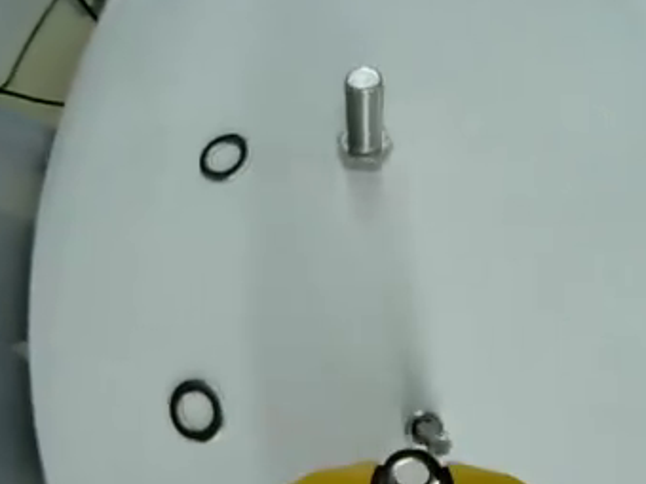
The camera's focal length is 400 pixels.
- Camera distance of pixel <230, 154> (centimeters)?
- 25.6 cm
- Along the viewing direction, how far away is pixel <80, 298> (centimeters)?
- 23.7 cm
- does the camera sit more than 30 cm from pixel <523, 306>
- no
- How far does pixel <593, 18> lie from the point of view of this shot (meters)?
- 0.280 m
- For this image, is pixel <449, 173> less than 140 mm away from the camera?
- no
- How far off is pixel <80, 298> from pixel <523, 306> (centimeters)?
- 28.0 cm
